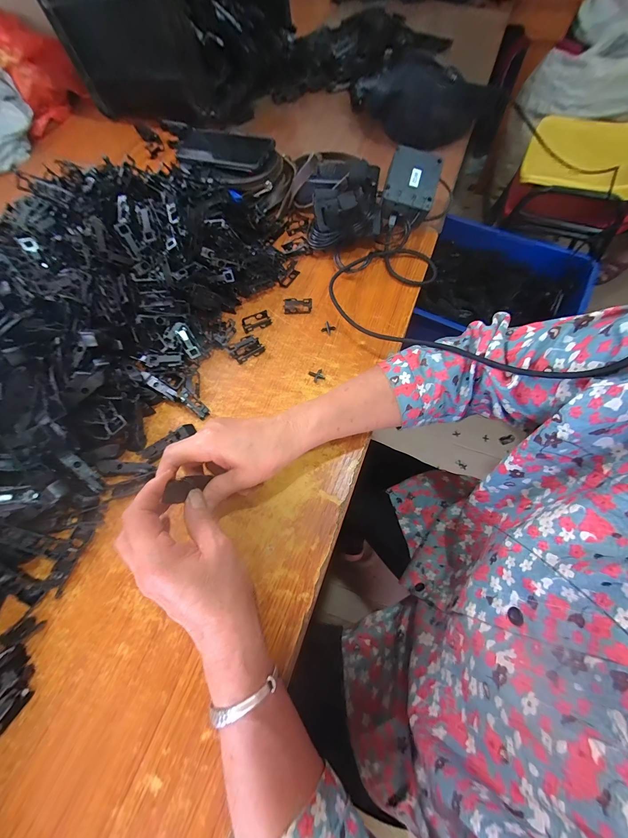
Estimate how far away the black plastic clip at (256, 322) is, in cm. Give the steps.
Edge pixels: (242, 327), (270, 317)
Real size ≈ 4.1 cm
Apparent size = sqrt((270 - 242)^2 + (327 - 317)^2) = 30 px
Focal length ≈ 300 px
Distance = focal length * real size / apparent size = 300 * 4.1 / 30 = 41.0 cm
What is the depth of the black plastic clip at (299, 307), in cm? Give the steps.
Edge pixels: (283, 306), (312, 306)
Real size ≈ 4.1 cm
Apparent size = 312 - 283 = 29 px
Distance = focal length * real size / apparent size = 300 * 4.1 / 29 = 42.4 cm
